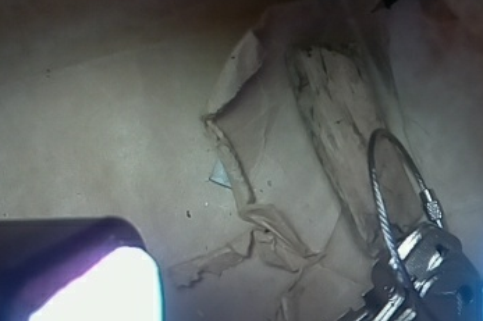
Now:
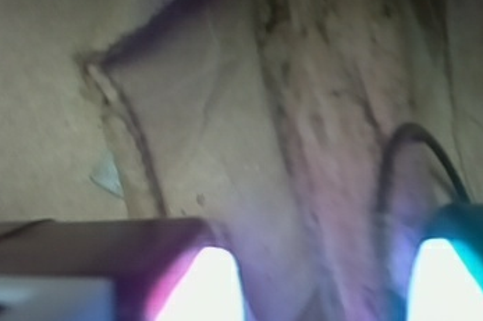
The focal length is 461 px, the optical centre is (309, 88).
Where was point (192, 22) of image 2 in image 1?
[252, 88]
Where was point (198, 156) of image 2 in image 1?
[264, 160]
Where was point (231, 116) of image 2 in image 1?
[279, 136]
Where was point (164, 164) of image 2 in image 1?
[247, 167]
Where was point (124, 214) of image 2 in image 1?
[230, 196]
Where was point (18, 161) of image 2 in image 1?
[170, 175]
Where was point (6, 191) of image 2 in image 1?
[167, 191]
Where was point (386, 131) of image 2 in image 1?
[366, 137]
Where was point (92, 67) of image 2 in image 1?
[209, 121]
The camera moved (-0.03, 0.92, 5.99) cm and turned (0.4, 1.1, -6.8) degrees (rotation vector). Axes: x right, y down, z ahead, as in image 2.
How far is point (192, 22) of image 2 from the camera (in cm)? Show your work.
Match in image 1: (252, 88)
Lens distortion: small
Corrected for the turn = (252, 88) rotated by (-0.4, -1.1, 6.8) degrees = (243, 84)
Parallax in y = 84 - 22 = 62 px
Pixels from centre = 84 - 88 = -4 px
Depth = (focal length · move down - pixels from centre · move ahead) / parallax = (461 · 0.92 - (-4) · 5.99) / 62 = (424.12 - (-23.96)) / 62 = 448.08 / 62 = 7.2 cm
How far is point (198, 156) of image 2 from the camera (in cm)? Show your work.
Match in image 1: (264, 160)
Lens distortion: small
Corrected for the turn = (264, 160) rotated by (-0.4, -1.1, 6.8) degrees = (247, 157)
Parallax in x = 247 - 198 = 49 px
Pixels from centre = 247 - 309 = -62 px
Depth = (focal length · move right - pixels from centre · move ahead) / parallax = (461 · (-0.03) - (-62) · 5.99) / 49 = (-13.83 - (-371.38)) / 49 = 357.55 / 49 = 7.3 cm
